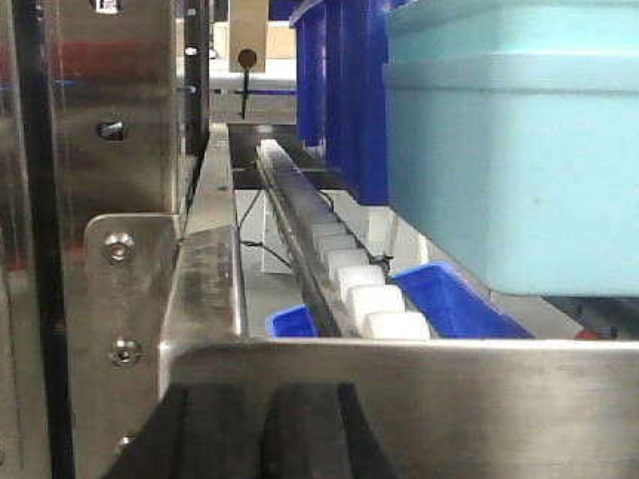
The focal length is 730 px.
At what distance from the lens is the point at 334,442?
9.9cm

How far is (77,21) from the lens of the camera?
0.262 m

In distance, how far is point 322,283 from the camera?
0.377 metres

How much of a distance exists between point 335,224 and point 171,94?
24.1 cm

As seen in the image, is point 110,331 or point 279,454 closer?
point 279,454

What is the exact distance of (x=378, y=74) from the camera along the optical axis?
1.673 ft

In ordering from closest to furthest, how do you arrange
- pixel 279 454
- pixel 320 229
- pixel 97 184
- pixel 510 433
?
pixel 279 454 < pixel 510 433 < pixel 97 184 < pixel 320 229

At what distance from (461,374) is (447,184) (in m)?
0.178

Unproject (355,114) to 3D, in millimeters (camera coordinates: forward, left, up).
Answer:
(533, -26, 90)

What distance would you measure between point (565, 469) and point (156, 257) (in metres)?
0.166

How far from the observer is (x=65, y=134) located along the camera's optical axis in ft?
0.905

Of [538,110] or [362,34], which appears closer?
[538,110]

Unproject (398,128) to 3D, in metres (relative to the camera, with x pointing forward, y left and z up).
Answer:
(0.479, -0.050, 0.072)

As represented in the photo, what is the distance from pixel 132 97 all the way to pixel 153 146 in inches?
0.81

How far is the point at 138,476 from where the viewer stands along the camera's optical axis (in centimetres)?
8.6

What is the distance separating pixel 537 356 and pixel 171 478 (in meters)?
0.144

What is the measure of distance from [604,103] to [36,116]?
21.8 cm

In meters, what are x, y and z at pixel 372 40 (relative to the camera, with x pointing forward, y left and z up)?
(0.509, -0.037, 0.137)

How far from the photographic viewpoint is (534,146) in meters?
0.298

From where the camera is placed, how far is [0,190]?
277 millimetres

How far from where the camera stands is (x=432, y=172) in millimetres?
404

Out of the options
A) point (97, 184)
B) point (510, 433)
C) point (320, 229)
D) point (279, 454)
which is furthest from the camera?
point (320, 229)

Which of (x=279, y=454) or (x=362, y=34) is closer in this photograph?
(x=279, y=454)
